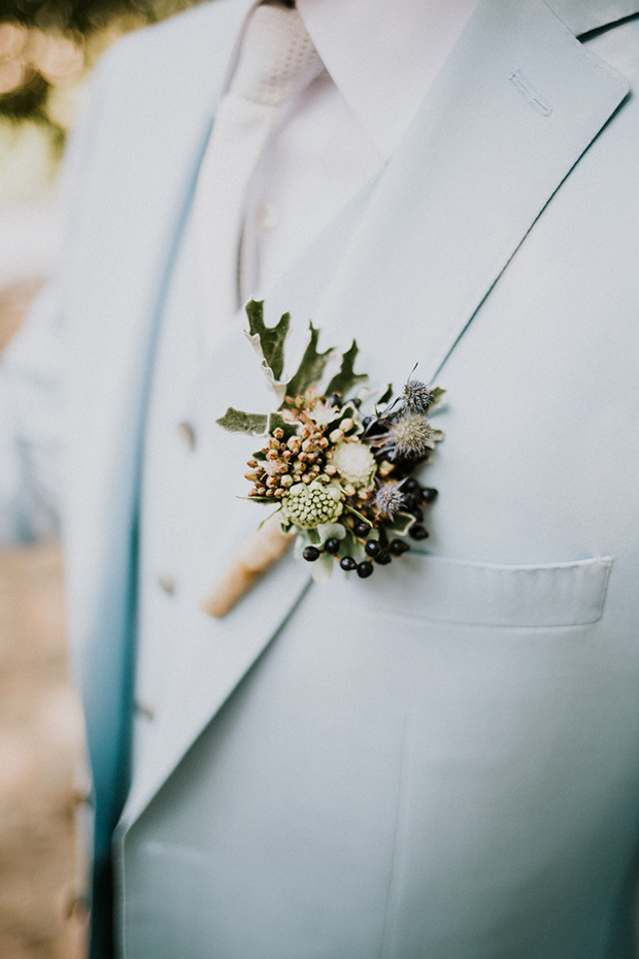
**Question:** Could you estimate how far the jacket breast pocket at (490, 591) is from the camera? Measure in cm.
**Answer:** ~26.5 centimetres.

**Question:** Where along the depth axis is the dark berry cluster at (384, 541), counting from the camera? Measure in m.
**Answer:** ~0.253 metres.

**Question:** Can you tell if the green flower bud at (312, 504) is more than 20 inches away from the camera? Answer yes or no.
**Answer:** No.

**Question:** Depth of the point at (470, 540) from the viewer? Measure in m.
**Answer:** ~0.264 metres.

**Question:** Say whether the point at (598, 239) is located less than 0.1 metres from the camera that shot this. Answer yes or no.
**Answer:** No.

